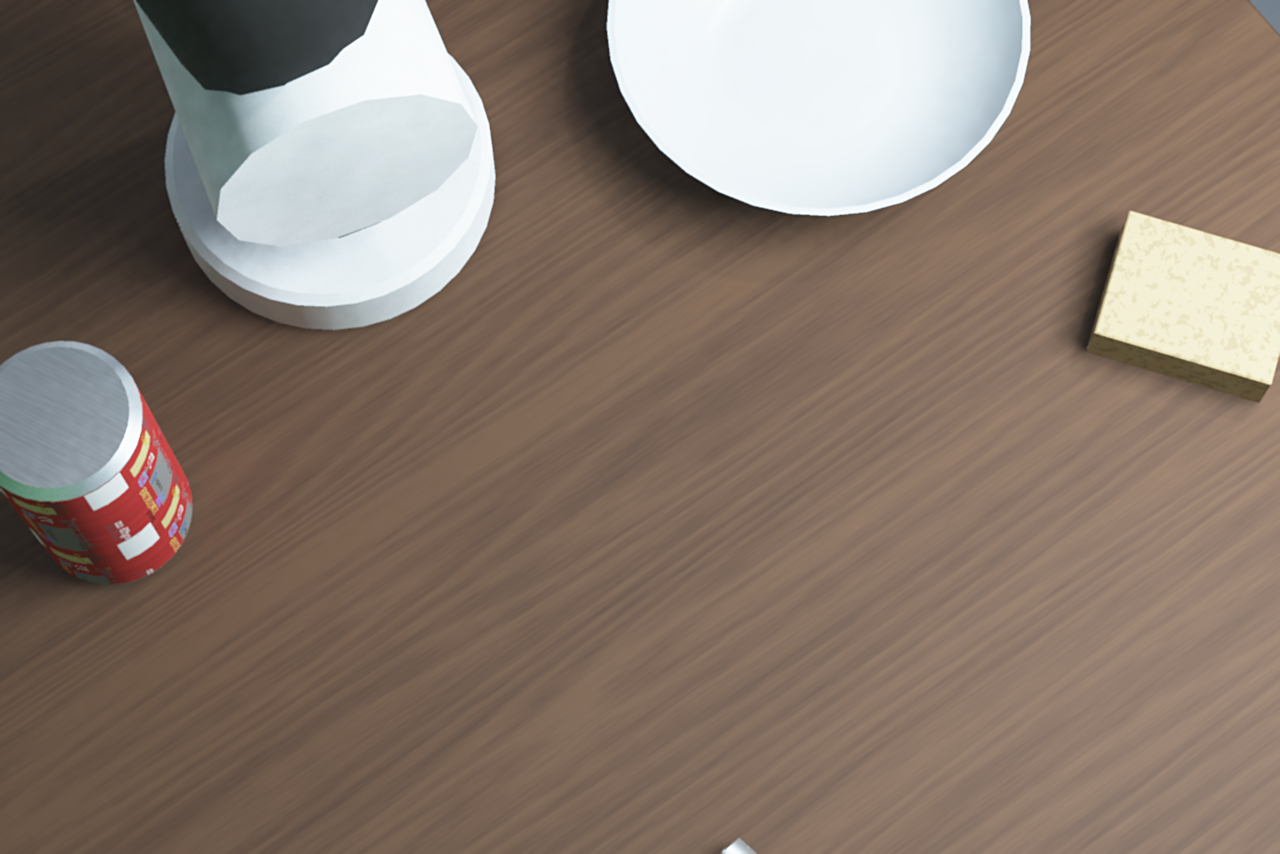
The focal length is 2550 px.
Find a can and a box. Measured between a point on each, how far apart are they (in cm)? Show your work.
Can: pixel (89, 464), depth: about 97.5 cm
Box: pixel (1191, 307), depth: about 110.0 cm
Difference in the image plane: about 45.4 cm
Depth difference = 110.0 - 97.5 = 12.5 cm
Total distance = sqrt(difference in the image plane^2 + depth difference^2) = sqrt(45.4^2 + 12.5^2) = 47.1 cm
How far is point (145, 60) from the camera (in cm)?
117.1
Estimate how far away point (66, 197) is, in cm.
114.7
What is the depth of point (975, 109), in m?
1.133
